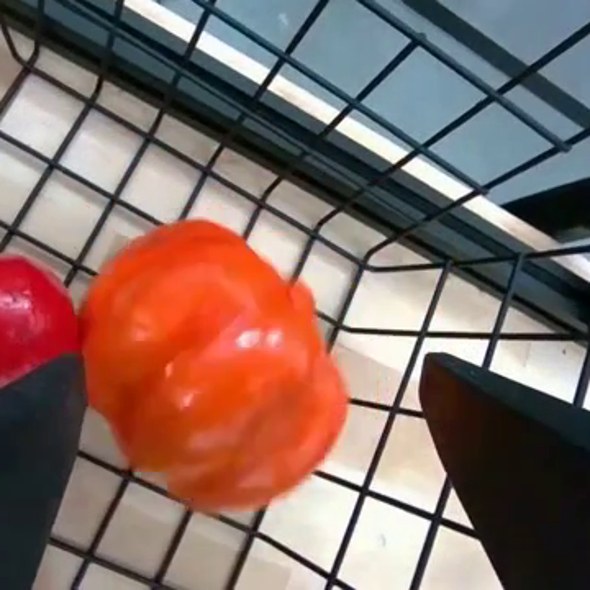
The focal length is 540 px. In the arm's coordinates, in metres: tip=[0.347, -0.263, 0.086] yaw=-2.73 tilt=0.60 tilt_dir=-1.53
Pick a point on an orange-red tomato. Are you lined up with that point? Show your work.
Orange-red tomato: at (217, 394)
Spot straight below the gripper: (241, 385)
Gap right in the image: about -0.005 m
Gap up in the image: about -0.002 m
Image right, in the arm's axes = (cos(yaw), sin(yaw)) = (cos(-2.73), sin(-2.73)) = (-0.916, -0.400)
Image up, in the arm's axes = (-sin(yaw), cos(yaw)) = (0.400, -0.916)
Move = gap right * image right + gap up * image up = -0.005 * (-0.916, -0.400) + (-0.002) * (0.400, -0.916) = (0.004, 0.004) m
New position = tip + move = (0.347, -0.263) + (0.004, 0.004) = (0.351, -0.259) m
Distance to move = sqrt(0.004^2 + 0.004^2) = 0.006 m
Lined up (within 0.02 m)? 0.006 < 0.02, so yes
